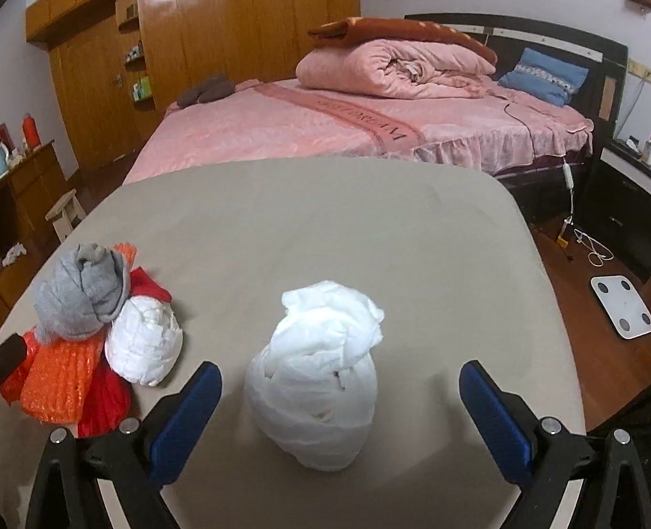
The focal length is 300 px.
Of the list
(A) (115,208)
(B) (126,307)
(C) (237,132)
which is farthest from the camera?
(C) (237,132)

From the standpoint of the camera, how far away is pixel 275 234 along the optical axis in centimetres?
22.9

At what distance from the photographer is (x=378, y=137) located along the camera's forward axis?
611 millimetres

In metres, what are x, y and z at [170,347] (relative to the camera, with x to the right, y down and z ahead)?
(-0.082, 0.041, 0.133)

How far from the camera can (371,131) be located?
62.4 centimetres

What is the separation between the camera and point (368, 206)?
0.807 feet

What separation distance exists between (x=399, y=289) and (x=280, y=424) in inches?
4.38

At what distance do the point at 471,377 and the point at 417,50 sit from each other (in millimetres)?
1097

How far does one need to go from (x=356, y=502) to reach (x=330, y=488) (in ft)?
0.04

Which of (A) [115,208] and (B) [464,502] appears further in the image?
(A) [115,208]

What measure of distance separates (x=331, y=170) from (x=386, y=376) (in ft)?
0.76

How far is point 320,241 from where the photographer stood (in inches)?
8.56

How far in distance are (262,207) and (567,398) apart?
27.4cm

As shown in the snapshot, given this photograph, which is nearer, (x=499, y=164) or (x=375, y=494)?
(x=375, y=494)

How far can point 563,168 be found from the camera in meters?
0.86

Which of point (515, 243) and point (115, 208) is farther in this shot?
point (115, 208)

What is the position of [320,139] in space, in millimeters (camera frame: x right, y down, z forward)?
(-14, -270, 593)

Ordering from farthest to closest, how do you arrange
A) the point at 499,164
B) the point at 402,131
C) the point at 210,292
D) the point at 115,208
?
the point at 499,164 → the point at 402,131 → the point at 115,208 → the point at 210,292

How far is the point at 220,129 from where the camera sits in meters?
0.75

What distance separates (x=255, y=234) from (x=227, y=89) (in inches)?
63.93

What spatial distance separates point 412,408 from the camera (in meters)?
0.12

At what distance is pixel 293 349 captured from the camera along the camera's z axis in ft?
0.36

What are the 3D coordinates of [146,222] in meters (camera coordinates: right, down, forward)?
(-0.198, -0.050, 0.279)
